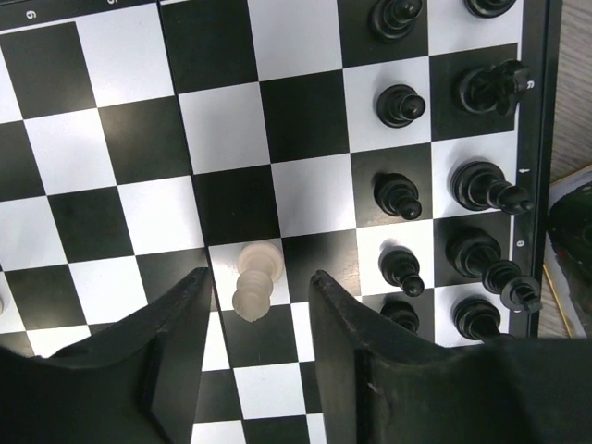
Prompt: please estimate depth for the spot at pixel <178, 154>
Answer in a sentence.
Response: It's roughly 158mm from the lens.

Prompt: please estimate depth for the spot at pixel <546, 208>
Answer in a sentence.
Response: It's roughly 170mm from the lens.

Prompt: please estimate depth for the spot at pixel <68, 158>
Answer in a sentence.
Response: It's roughly 157mm from the lens.

